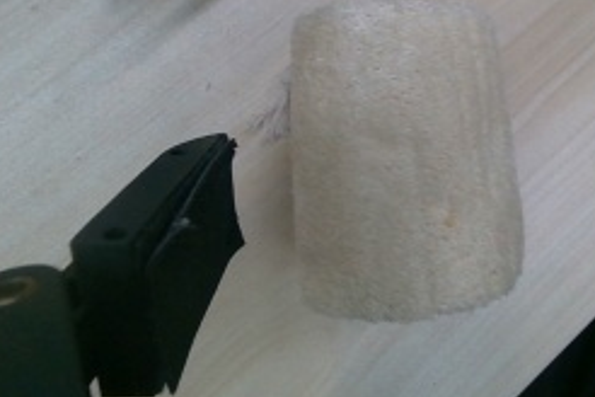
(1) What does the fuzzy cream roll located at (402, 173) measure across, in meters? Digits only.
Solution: 0.056
